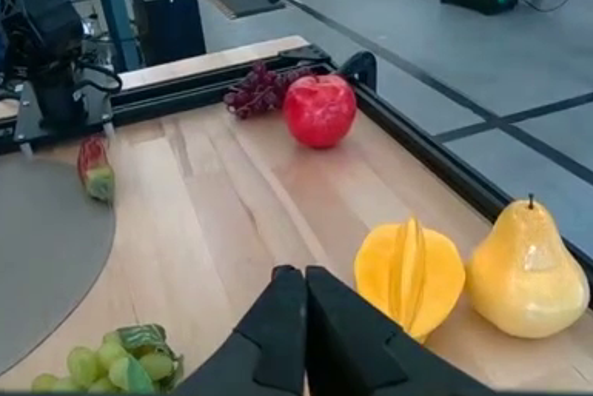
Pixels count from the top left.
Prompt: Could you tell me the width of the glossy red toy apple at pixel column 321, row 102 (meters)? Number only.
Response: 0.077

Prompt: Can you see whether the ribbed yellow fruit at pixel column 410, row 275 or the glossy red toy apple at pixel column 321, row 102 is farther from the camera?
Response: glossy red toy apple

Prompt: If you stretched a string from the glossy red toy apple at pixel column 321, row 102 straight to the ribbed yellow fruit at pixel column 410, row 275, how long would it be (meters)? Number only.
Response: 0.260

